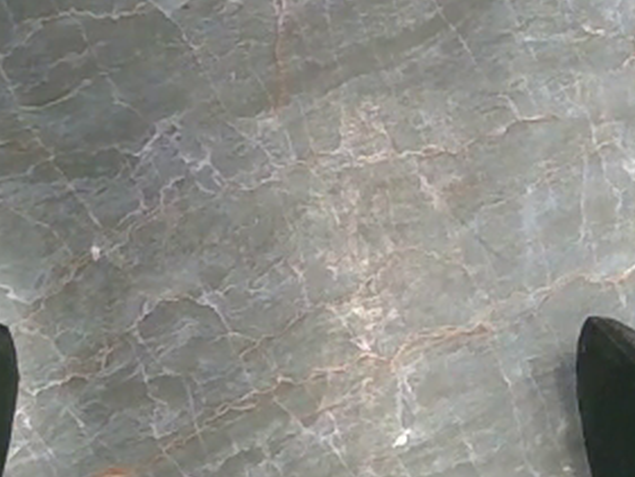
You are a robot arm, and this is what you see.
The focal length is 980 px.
Q: What depth would a depth sensor at the camera report for the point at x=453, y=437?
A) 29.7 centimetres
B) 17.8 centimetres
A: A
Q: How far does the point at x=55, y=166 lie from the point of view of this shot?
A) 24.7 centimetres
B) 147.3 centimetres
C) 81.2 centimetres
D) 44.8 centimetres
A: A
Q: Which sits in front relative to the camera, the point at x=570, y=396 or the point at x=247, y=32?
A) the point at x=570, y=396
B) the point at x=247, y=32
A: B
Q: Checking: how far is the point at x=172, y=283 from my camera right now?
A) 26.2 centimetres
B) 15.6 centimetres
C) 73.9 centimetres
D) 44.0 centimetres
A: A
Q: Let me know the depth of the point at x=285, y=437.
A) 28.2 centimetres
B) 51.8 centimetres
C) 95.0 centimetres
D) 15.4 centimetres
A: A
Q: Tell me the distance from the camera to the point at x=593, y=347.
A) 7.2 centimetres
B) 14.1 centimetres
A: B
